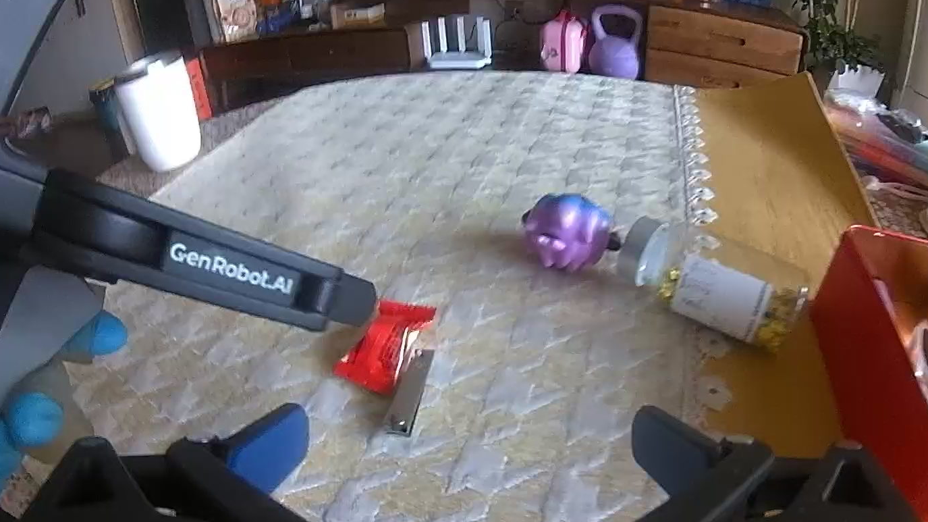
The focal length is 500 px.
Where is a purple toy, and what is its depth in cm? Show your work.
Location: (568, 231)
Opposite edges: (554, 194), (583, 266)
Span in pixels = sqrt((583 - 554)^2 + (266 - 194)^2) = 78 px
Physical span ≈ 4.6 cm
Distance from the camera = focal length * physical span / span in pixels = 500 * 4.6 / 78 = 29.5 cm
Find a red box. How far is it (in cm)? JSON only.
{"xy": [883, 408], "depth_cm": 17.3}
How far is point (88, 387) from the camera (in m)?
0.259
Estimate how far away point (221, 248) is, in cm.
12.1
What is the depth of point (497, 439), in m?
0.228
